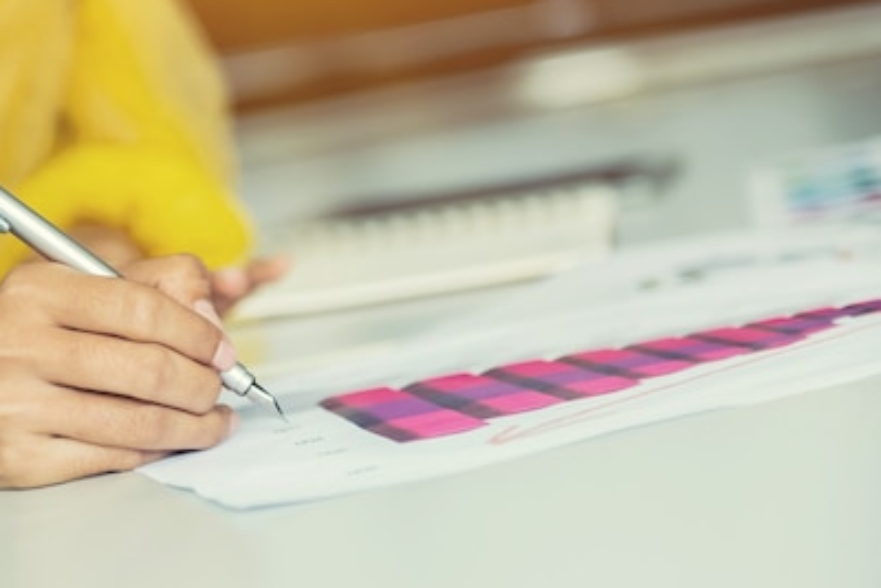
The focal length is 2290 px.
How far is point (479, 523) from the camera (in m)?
0.54
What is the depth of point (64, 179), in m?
0.91
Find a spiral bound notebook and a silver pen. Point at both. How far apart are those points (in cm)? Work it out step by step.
Spiral bound notebook: at (437, 247), depth: about 98.5 cm
Silver pen: at (31, 227), depth: about 64.0 cm
Offset in the image plane: about 15.0 cm
Depth offset = 98.5 - 64.0 = 34.5 cm
Straight-line distance = sqrt(offset in the image plane^2 + depth offset^2) = sqrt(15.0^2 + 34.5^2) = 37.6 cm
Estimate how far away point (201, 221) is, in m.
0.91
